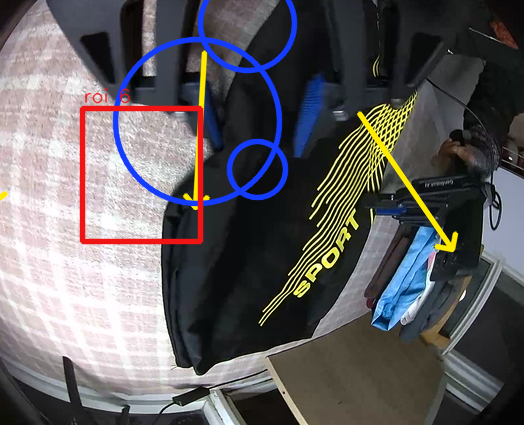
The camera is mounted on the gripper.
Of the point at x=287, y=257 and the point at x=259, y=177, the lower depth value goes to the point at x=259, y=177.
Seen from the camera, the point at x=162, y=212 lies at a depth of 123 mm.
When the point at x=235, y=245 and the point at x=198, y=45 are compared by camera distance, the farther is the point at x=235, y=245.
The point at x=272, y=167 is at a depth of 137 mm.
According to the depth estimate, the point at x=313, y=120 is 84 mm from the camera.
